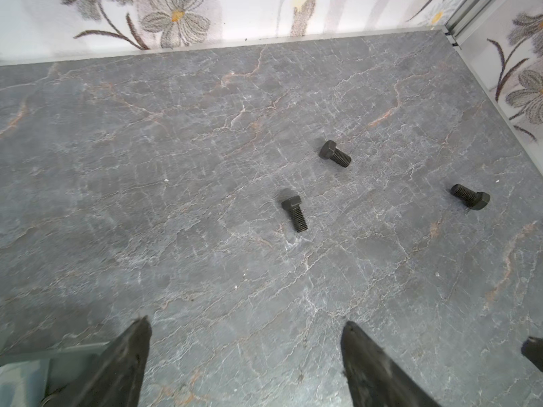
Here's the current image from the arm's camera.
Question: How far is the black threaded shank near (296, 212) from the end effector fingertips? No need to be exact.
Answer: Looks like 20 cm.

Question: From the fingertips, how far forward (along the gripper axis) is the black screw near (476, 199)? No need to be exact.
Answer: Roughly 22 cm.

Question: What lateral offset separates the black screw near (476, 199) from the gripper's fingertips? No need to be exact.
Answer: Estimate: 33 cm to the right.

